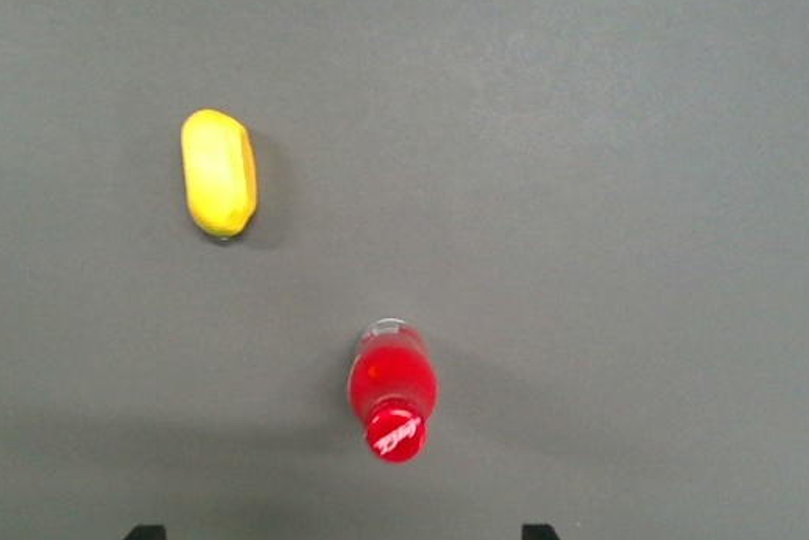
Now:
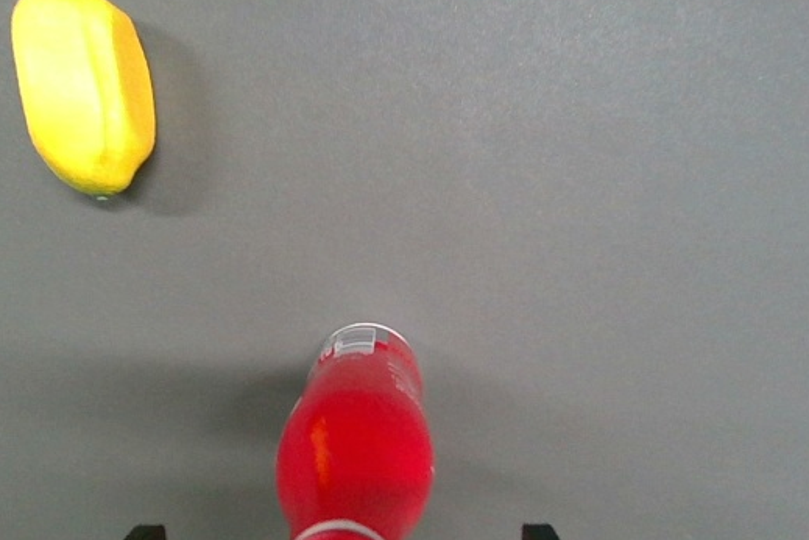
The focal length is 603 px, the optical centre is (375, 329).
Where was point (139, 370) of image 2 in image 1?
[238, 353]
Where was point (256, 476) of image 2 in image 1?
[315, 426]
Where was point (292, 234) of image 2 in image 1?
[342, 262]
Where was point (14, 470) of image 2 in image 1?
[149, 423]
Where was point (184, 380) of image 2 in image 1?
[268, 359]
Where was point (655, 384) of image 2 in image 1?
[585, 361]
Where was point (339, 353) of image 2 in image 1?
[376, 334]
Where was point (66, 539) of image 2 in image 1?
[181, 472]
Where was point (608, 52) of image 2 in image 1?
[544, 145]
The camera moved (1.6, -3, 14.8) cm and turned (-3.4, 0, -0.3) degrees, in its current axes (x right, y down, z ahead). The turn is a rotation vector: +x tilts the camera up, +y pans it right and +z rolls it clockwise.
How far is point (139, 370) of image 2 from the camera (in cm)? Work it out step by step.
Match in image 1: (238, 353)
Lens distortion: small
Corrected for the turn = (238, 353) rotated by (3.4, 0, 0.3) degrees = (238, 316)
Shift in x = 238 - 139 = 99 px
Pixels from centre = 238 - 375 = -137 px
Depth = (focal length * move right - pixels from centre * move ahead) / shift = (603 * 1.6 - (-137) * 14.8) / 99 = (964.8 - (-2027.6)) / 99 = 2992.4 / 99 = 30.2 cm
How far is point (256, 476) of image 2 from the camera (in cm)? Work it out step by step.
Match in image 1: (315, 426)
Lens distortion: small
Corrected for the turn = (315, 426) rotated by (3.4, 0, 0.3) degrees = (315, 389)
Shift in y = 389 - 476 = -87 px
Pixels from centre = 389 - 329 = 60 px
Depth = (focal length * move down - pixels from centre * move ahead) / shift = (603 * (-3) - 60 * 14.8) / (-87) = (-1809 - 888) / (-87) = -2697 / (-87) = 31.0 cm
